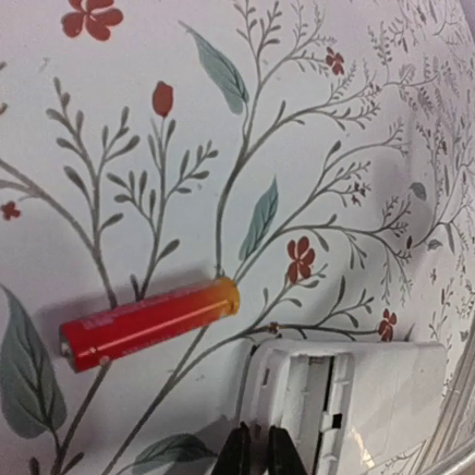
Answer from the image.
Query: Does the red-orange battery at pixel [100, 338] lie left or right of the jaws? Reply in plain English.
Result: Pretty sure it's left.
